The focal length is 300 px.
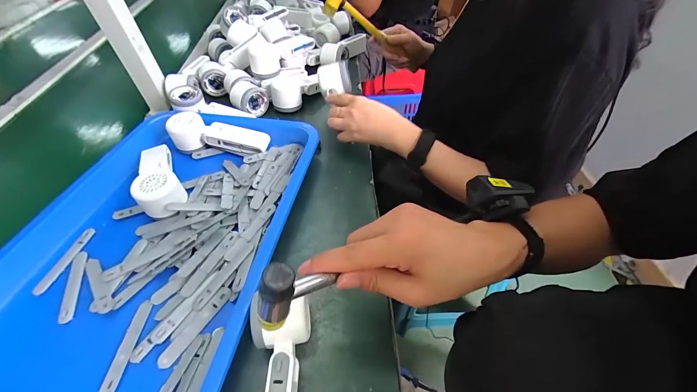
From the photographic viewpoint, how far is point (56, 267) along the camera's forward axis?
0.39m

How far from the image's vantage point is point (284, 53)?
652mm

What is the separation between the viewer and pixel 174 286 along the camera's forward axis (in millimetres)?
366

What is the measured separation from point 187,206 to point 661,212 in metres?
0.55

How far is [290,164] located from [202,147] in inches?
6.86

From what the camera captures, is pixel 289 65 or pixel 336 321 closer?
pixel 336 321

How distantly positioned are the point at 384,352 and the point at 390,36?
59.7 cm

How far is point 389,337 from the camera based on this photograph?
0.34 meters

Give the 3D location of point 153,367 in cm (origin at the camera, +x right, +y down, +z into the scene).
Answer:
(-20.0, 17.6, 31.2)

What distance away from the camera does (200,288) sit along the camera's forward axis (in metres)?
0.36

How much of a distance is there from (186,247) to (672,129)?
0.95 meters

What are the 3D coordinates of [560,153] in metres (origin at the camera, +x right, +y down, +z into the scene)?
(0.295, -0.059, 0.421)

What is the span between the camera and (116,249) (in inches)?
16.12

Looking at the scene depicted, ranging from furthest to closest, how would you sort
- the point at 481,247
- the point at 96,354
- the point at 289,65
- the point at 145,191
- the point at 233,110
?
the point at 289,65 > the point at 233,110 > the point at 145,191 > the point at 96,354 > the point at 481,247

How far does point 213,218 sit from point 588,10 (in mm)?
518

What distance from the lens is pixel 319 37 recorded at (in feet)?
2.57

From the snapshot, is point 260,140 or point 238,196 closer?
point 238,196

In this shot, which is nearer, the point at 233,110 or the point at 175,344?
the point at 175,344

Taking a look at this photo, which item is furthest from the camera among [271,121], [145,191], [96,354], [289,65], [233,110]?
[289,65]

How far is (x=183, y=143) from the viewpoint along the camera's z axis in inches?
20.41

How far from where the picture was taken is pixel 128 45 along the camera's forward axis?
543 millimetres

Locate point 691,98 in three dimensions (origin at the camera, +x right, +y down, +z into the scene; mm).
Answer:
(676, -191, 598)

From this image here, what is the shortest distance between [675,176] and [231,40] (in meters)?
0.76
